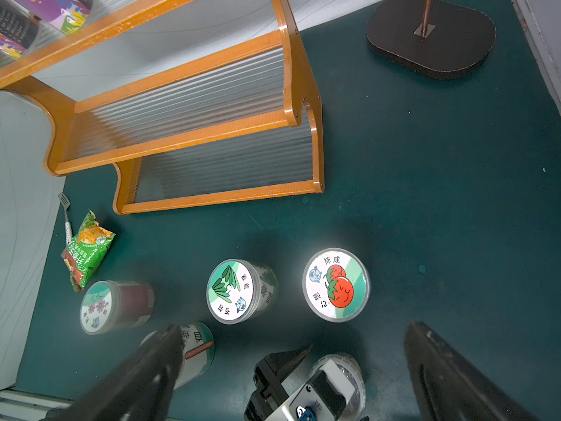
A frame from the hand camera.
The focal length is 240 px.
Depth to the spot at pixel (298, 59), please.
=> 12.5 inches
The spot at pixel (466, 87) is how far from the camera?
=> 14.8 inches
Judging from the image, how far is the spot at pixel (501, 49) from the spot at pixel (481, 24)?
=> 2.0 inches
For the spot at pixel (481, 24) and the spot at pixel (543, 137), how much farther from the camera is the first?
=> 2.1 inches
